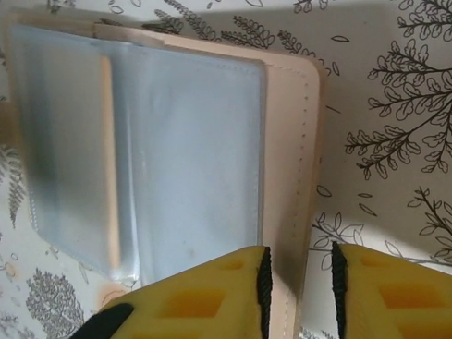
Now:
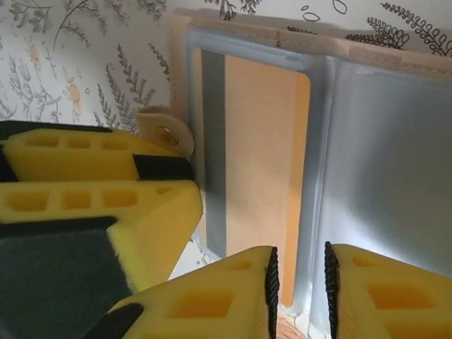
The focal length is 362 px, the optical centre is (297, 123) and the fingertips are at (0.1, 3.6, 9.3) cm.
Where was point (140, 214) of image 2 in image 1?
out of view
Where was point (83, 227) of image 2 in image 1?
out of view
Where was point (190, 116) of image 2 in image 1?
[20, 110]
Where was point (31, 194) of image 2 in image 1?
out of view
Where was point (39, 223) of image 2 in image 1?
out of view
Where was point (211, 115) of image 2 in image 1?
[40, 105]
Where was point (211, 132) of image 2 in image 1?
[39, 121]
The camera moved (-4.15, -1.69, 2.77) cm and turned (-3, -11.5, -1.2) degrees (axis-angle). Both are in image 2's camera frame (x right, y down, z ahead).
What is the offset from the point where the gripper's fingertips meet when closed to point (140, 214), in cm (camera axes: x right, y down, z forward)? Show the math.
Same point in image 1: out of view, so can't triangulate
Depth ≈ 10.5 cm
Right of the camera = (x - centre x) · depth / focal length = (140 - 297) · 10.5 / 362 = -4.6 cm
Down from the camera = (y - centre y) · depth / focal length = (214 - 123) · 10.5 / 362 = 2.6 cm
Offset = (right, down, depth) - fingertips = (-4.6, 2.6, 10.5) - (0.1, 3.6, 9.3) = (-4.7, -1.0, 1.2) cm
Between the fingers? maybe
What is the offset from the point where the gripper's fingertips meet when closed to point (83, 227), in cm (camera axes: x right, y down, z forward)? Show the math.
Same point in image 1: out of view, so can't triangulate
Depth ≈ 9.4 cm
Right of the camera = (x - centre x) · depth / focal length = (83 - 297) · 9.4 / 362 = -5.6 cm
Down from the camera = (y - centre y) · depth / focal length = (227 - 123) · 9.4 / 362 = 2.7 cm
Offset = (right, down, depth) - fingertips = (-5.6, 2.7, 9.4) - (0.1, 3.6, 9.3) = (-5.7, -0.9, 0.1) cm
Between the fingers? no
